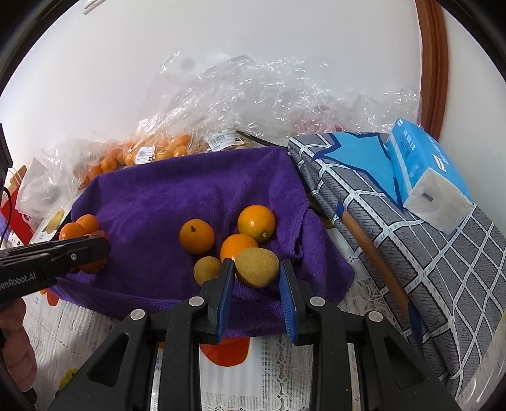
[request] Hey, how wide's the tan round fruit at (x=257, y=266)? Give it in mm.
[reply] Maybe 26 millimeters.
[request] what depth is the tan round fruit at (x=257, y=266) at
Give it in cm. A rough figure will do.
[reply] It's roughly 11 centimeters from the lens.
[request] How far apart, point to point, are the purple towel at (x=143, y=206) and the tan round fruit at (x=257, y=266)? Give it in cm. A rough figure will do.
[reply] roughly 20 centimeters
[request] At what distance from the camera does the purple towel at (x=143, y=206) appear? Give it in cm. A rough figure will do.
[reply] 23 centimeters or so.
